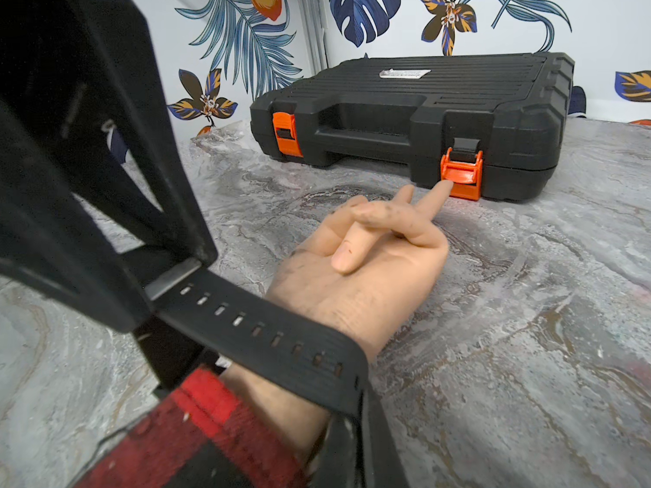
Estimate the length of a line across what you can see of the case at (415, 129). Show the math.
True size ≈ 36.3 cm
Opposite edges: (254, 134), (564, 125)
Apparent size = sqrt((564 - 254)^2 + (134 - 125)^2) = 310 px
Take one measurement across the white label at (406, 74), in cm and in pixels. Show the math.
True size ≈ 6.2 cm
Opposite edges: (379, 74), (424, 74)
Apparent size = 424 - 379 = 45 px
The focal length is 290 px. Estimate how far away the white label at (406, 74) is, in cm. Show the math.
Distance = focal length * true size / apparent size = 290 * 6.2 / 45 = 40.0 cm
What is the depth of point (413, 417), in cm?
15.0
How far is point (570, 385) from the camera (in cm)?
15.5
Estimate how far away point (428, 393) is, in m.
0.158
